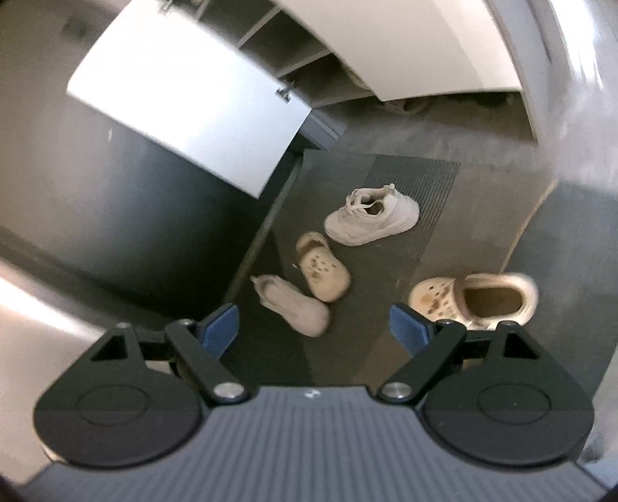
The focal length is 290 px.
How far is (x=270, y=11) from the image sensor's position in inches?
20.67

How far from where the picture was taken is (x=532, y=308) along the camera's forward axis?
38.3 cm

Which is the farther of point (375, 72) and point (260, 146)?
point (260, 146)

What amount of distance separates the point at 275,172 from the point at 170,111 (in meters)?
0.499

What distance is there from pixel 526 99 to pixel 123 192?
3.921 ft

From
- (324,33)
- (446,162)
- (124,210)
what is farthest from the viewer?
(124,210)

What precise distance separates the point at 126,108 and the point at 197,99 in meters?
0.220

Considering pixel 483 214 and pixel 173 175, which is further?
pixel 173 175

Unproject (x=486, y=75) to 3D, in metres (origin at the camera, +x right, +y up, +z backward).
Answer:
(0.313, 0.317, -0.391)

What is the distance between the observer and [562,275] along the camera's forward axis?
1.228 ft

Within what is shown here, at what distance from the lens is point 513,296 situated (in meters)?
0.417

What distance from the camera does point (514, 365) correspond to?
0.200 feet

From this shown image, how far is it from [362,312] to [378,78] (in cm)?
53.9

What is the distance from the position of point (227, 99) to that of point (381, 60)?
1.632 ft

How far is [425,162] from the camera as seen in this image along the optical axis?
708 millimetres

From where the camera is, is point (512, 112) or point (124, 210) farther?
point (124, 210)

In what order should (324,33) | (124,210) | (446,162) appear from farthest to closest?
(124,210)
(446,162)
(324,33)

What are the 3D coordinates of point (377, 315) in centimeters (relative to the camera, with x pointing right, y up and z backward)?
(14.1, -15.5, -63.7)

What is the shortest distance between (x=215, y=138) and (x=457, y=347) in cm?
87.9

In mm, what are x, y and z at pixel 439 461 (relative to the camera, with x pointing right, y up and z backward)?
(23, -40, -39)

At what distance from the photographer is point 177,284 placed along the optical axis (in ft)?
3.484

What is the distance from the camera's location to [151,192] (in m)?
0.906

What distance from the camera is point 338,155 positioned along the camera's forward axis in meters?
0.996
